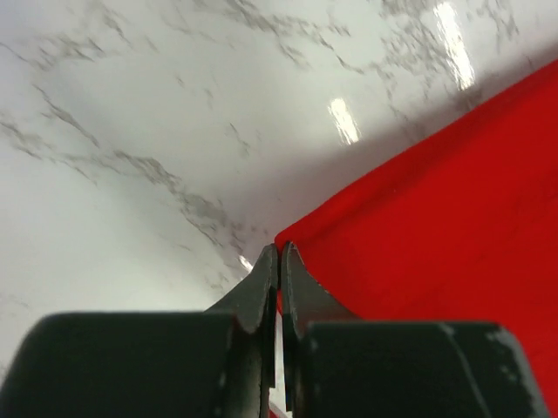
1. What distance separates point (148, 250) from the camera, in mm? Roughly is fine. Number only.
194
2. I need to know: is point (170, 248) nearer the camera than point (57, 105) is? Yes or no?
no
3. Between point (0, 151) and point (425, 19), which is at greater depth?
point (425, 19)
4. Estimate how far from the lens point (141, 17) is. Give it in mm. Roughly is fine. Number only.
161
